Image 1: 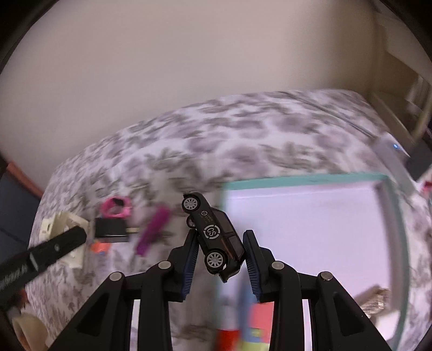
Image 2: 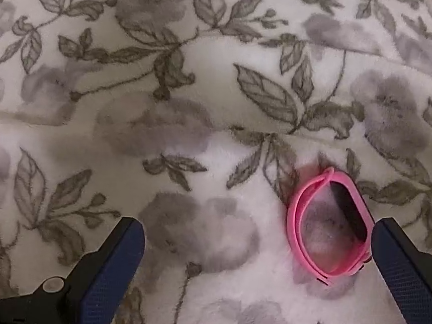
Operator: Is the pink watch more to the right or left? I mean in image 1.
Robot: left
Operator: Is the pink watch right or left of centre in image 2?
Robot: right
